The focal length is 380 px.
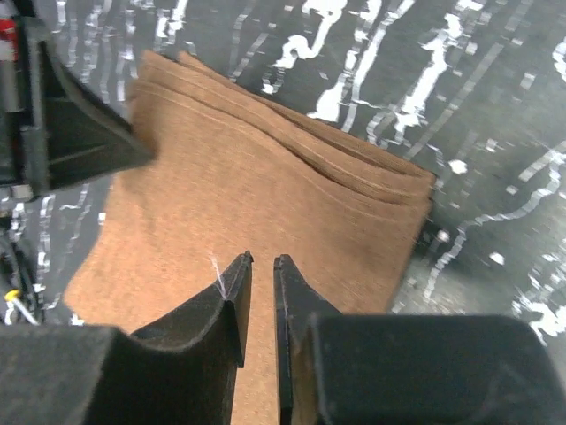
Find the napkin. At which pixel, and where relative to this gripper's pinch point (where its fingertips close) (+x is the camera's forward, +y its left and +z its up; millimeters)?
[258, 177], offset (108, 7, 42)

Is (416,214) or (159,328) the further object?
(416,214)

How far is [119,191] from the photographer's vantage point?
0.34 metres

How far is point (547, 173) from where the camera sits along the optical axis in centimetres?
17.3

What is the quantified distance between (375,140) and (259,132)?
0.257ft

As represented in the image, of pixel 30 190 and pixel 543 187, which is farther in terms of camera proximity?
pixel 30 190

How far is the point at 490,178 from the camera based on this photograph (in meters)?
0.19

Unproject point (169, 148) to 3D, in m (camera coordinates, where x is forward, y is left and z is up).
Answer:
(0.299, 0.089, 0.050)

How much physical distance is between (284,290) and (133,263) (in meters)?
0.27

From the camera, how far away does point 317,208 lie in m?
0.24

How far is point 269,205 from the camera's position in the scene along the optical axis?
0.25 m

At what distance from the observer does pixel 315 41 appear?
0.23 meters

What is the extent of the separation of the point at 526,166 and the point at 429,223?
2.02 inches

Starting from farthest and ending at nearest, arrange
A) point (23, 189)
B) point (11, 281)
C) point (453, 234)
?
point (11, 281), point (23, 189), point (453, 234)

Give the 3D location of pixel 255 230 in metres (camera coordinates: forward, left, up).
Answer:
(0.262, 0.019, -0.012)

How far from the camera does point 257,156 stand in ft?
0.84

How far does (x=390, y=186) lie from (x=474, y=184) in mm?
42

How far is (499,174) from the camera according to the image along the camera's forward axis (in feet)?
0.60
